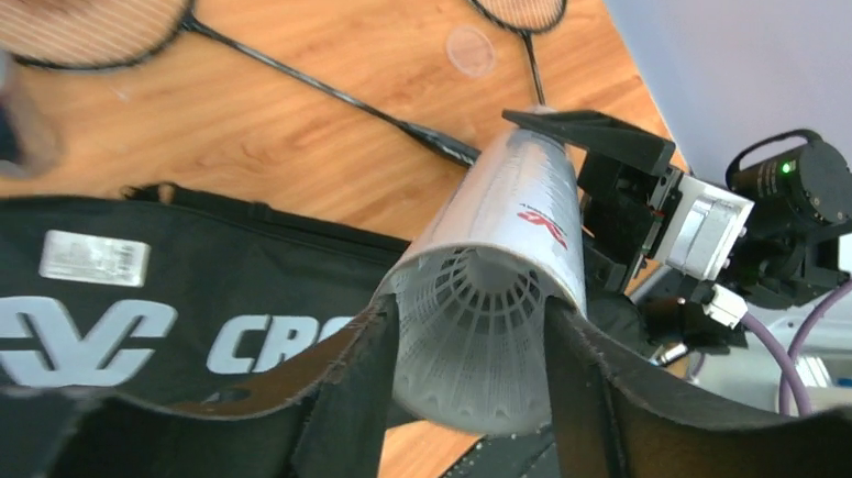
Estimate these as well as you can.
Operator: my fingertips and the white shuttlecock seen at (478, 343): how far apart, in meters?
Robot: 0.026
